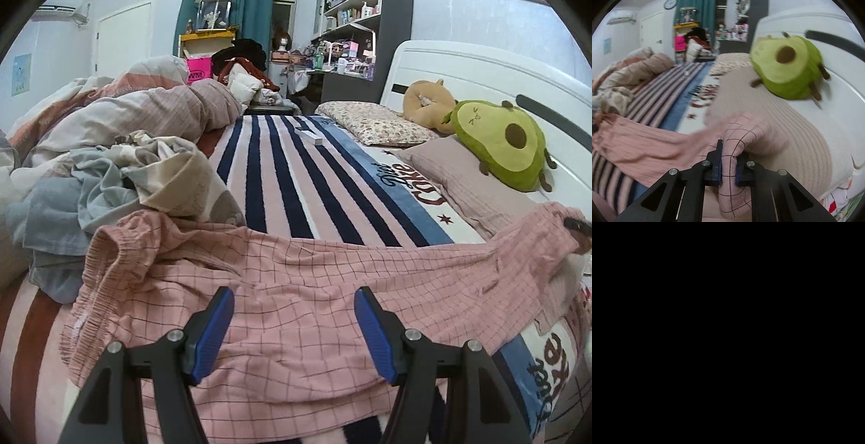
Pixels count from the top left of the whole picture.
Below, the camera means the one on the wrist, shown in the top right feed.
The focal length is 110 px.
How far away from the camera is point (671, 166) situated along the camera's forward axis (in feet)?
0.70

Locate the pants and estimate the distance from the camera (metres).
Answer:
[730,171], 0.078 metres

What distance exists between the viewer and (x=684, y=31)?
1.86 metres

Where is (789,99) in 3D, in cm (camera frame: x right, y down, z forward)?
(22.1, -5.7, 31.6)

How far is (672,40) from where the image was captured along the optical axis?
2.05 meters

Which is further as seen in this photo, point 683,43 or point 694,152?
point 683,43

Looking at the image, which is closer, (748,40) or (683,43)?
(748,40)

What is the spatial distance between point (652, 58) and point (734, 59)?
742mm

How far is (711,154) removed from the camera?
0.09 m

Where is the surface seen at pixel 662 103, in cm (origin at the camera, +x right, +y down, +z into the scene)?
(-31.6, -6.4, 45.2)

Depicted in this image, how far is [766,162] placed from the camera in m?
0.15

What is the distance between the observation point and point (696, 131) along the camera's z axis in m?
0.33

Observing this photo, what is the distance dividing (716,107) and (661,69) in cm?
84.2

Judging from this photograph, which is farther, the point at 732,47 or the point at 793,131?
the point at 732,47

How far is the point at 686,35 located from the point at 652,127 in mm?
2065

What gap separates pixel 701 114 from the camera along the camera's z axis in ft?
1.27

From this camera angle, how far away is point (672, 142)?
26.4cm

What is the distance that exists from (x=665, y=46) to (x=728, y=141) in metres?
3.34
